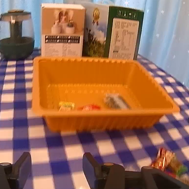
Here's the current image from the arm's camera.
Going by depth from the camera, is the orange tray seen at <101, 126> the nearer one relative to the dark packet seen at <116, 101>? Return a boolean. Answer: True
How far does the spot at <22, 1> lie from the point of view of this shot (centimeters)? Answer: 72.3 centimeters.
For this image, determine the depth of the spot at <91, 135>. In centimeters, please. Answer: 32.4 centimeters.
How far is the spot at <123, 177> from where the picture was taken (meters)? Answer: 0.085 meters.
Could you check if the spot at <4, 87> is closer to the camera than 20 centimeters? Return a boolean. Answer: False
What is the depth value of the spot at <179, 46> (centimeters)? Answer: 90.9 centimeters.
